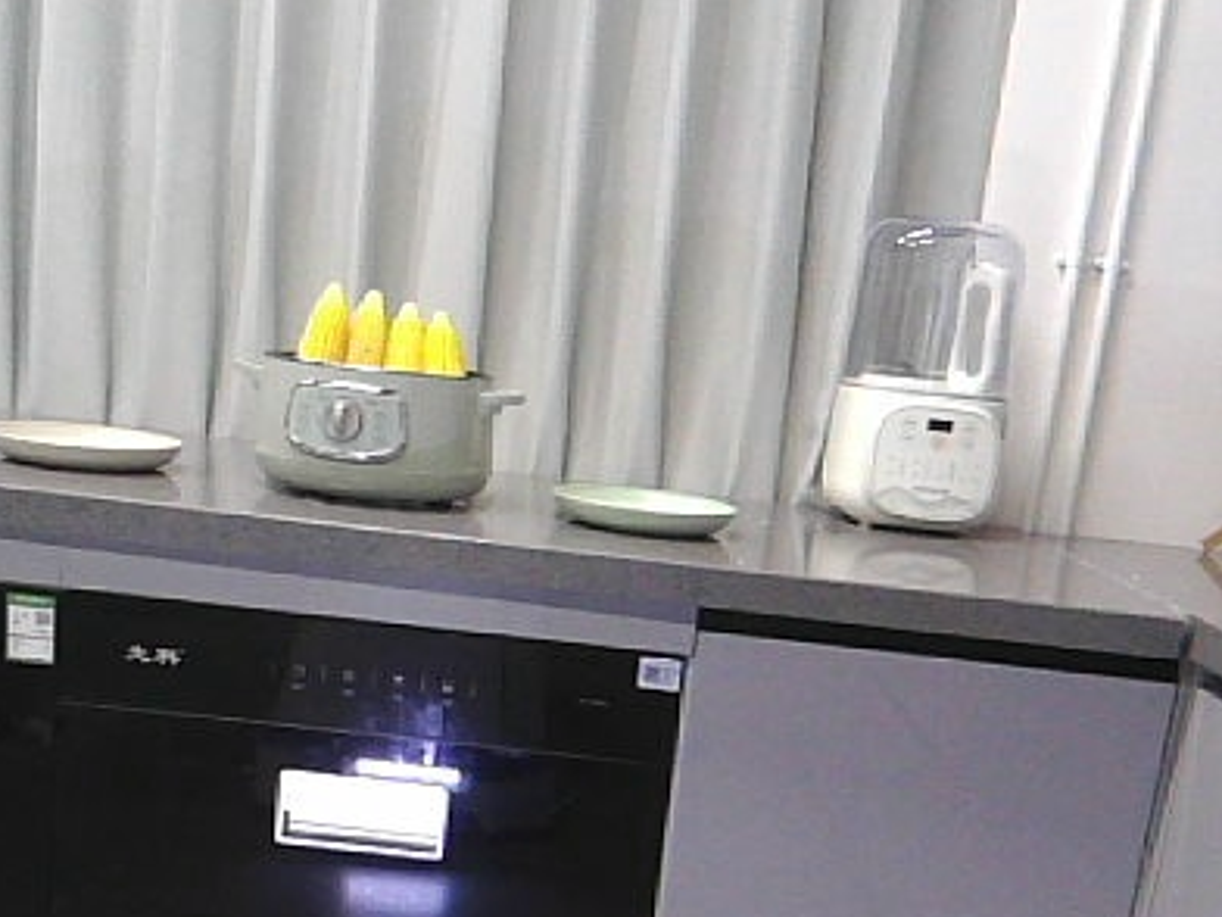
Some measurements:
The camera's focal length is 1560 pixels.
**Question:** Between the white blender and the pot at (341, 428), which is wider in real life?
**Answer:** white blender

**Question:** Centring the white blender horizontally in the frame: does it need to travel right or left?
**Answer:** left

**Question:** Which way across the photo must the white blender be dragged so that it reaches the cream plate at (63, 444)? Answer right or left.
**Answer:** left

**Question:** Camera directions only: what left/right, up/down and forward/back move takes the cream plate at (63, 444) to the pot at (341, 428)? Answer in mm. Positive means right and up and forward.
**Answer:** 282, 8, -49

